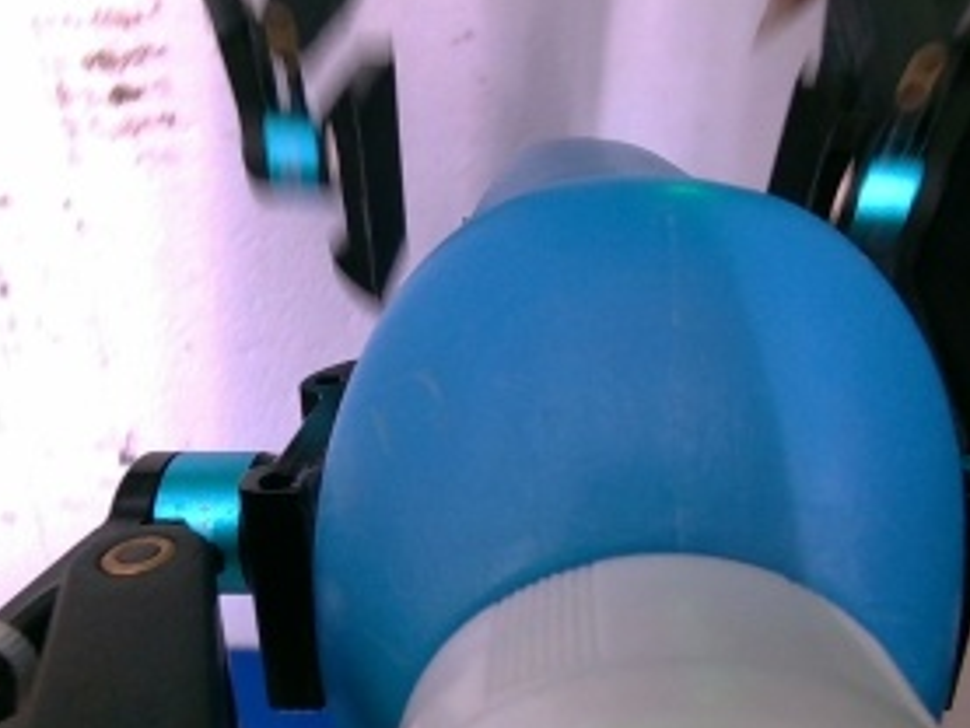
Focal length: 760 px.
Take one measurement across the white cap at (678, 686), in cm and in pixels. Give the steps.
True span ≈ 3.5 cm
Edges: (418, 686), (908, 686)
Apparent span = 908 - 418 = 490 px
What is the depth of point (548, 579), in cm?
6.2
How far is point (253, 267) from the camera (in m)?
0.278
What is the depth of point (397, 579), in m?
0.068
